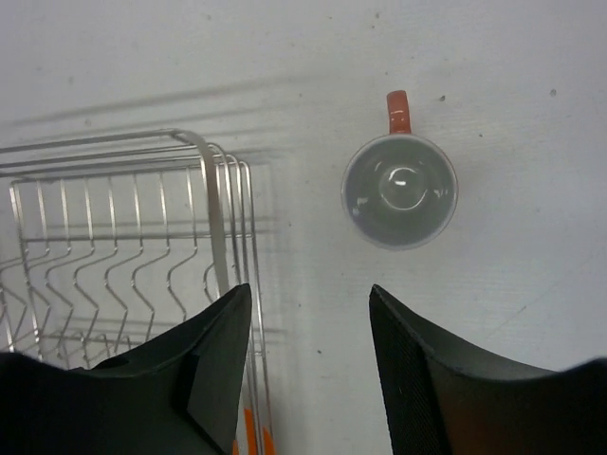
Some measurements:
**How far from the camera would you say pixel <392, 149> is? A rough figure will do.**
9 inches

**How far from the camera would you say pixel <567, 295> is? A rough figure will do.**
11 inches

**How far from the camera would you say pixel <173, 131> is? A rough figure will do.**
14 inches

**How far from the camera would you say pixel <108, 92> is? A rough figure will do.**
14 inches

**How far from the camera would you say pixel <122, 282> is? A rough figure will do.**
16 inches

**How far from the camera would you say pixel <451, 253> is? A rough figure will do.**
12 inches

